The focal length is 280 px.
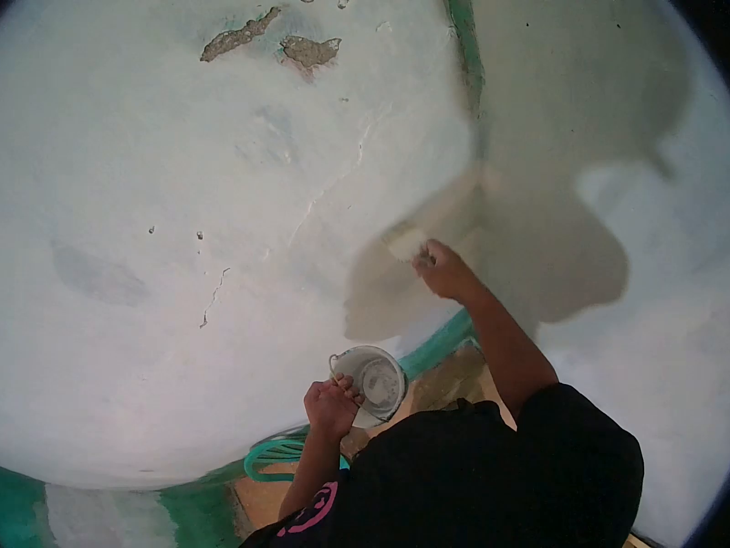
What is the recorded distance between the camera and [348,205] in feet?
1.420

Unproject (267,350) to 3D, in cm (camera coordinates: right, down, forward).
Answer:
(-22.4, 17.5, 60.4)

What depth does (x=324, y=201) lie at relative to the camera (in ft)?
1.306

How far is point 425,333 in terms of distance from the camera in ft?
3.820

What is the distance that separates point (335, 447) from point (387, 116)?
0.531 meters

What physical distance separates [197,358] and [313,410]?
262mm

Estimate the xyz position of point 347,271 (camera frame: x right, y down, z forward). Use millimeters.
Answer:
(-35, -5, 549)

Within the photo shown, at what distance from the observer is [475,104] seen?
38.8cm

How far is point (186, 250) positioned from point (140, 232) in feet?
0.235

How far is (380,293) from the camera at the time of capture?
676mm

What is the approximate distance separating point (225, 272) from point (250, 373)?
1.200ft

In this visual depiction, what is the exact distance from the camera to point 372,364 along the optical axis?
0.730 m

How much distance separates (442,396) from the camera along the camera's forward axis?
1.901 meters

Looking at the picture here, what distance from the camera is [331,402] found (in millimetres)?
446

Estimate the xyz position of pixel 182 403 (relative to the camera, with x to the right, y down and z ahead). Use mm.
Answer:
(-458, 330, 548)

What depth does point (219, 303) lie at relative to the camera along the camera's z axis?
0.415 metres
